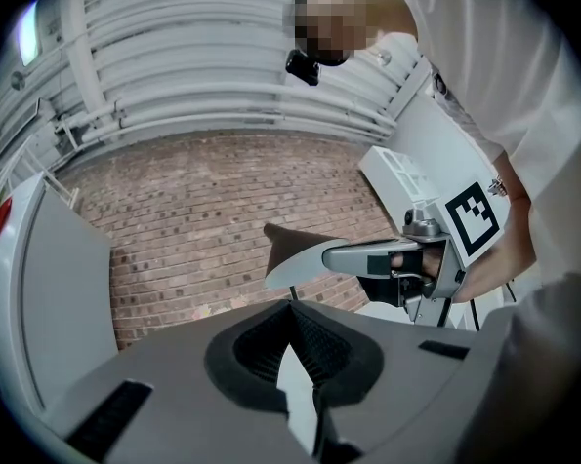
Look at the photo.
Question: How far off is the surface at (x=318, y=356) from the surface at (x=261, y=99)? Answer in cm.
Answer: 168.5

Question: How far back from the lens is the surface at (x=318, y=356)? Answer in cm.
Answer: 7.1

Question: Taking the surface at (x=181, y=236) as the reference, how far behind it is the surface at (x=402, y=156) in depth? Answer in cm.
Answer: 68.4

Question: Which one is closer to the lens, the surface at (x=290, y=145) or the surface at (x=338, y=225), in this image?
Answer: surface at (x=338, y=225)

